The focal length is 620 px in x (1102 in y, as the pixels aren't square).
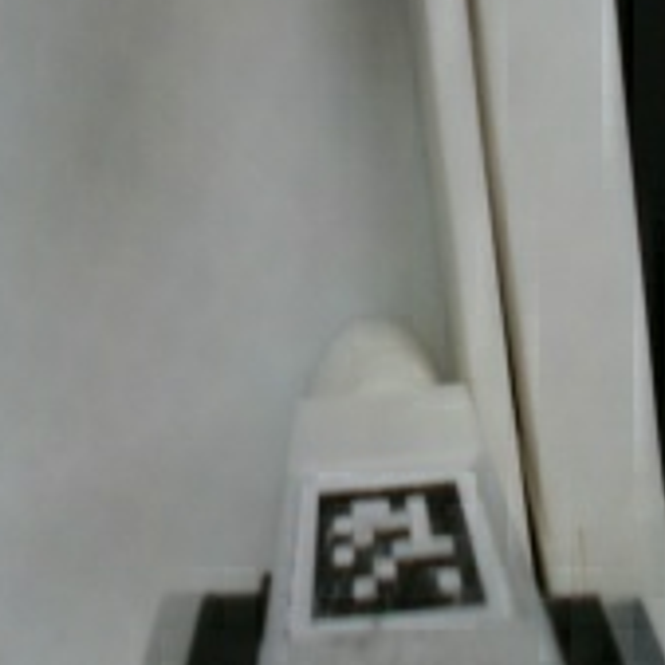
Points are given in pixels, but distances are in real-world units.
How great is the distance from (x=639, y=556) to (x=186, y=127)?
4.08 inches

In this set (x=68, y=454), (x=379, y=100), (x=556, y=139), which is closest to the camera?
(x=556, y=139)

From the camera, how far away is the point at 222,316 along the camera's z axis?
14.4cm

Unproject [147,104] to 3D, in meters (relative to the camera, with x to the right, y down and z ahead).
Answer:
(-0.040, -0.028, 0.137)

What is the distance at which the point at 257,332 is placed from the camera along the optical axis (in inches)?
5.63

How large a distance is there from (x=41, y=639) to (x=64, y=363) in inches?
1.62

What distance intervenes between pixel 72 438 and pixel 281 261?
57 millimetres

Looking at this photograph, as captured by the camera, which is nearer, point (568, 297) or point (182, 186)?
point (568, 297)

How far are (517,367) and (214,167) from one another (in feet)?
0.228

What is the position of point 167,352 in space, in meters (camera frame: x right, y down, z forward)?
(-0.038, 0.003, 0.146)

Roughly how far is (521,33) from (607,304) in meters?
0.031

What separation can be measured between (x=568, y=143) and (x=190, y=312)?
0.277 ft

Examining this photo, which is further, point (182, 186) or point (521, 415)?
point (182, 186)

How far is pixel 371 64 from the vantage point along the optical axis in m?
0.130

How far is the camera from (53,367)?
0.150 m

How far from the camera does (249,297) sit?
14.2 centimetres

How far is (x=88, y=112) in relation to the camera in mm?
139

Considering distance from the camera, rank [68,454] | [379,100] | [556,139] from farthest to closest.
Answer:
[68,454] > [379,100] > [556,139]

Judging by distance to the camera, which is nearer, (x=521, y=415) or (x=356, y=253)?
(x=521, y=415)

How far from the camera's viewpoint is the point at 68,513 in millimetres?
156

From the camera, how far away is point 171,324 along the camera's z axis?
145 mm

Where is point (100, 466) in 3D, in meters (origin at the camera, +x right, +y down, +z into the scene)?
(-0.056, 0.018, 0.153)

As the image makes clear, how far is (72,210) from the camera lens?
14.3 cm
